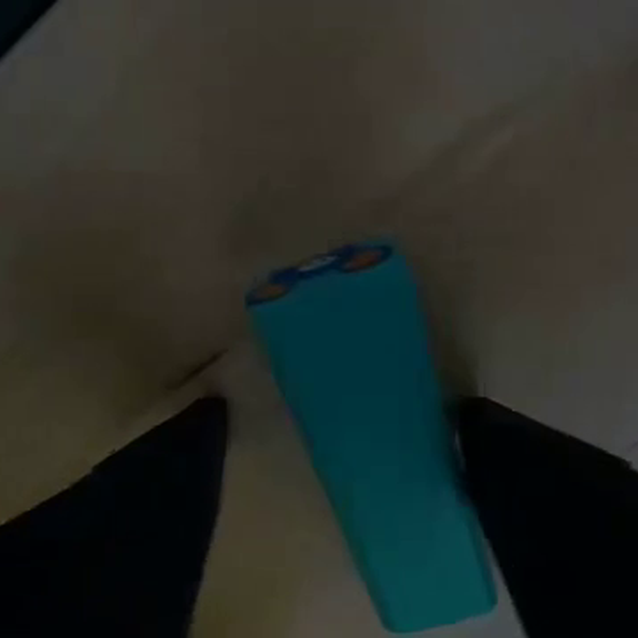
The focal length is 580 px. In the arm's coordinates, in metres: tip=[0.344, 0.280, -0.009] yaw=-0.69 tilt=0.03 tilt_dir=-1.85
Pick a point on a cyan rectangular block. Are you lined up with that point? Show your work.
Cyan rectangular block: at (373, 435)
Where the gripper would land: (346, 419)
Offset right in the image ≈ 0.002 m
Offset up in the image ≈ 0.009 m (measured parallel to the ground, though from here the point appears below the landing spot)
Image right, in the arm's axes = (cos(yaw), sin(yaw)) = (cos(-0.69), sin(-0.69)) = (0.771, -0.637)
Image up, in the arm's axes = (-sin(yaw), cos(yaw)) = (0.637, 0.771)
Move = offset right × image right + offset up × image up = 0.002 × (0.771, -0.637) + 0.009 × (0.637, 0.771) = (0.007, 0.006) m
Target = tip + move = (0.344, 0.280) + (0.007, 0.006) = (0.351, 0.286) m
Distance to move = √(0.007² + 0.006²) = 0.009 m
Lined up (within 0.02 m)? 0.009 < 0.02, so yes
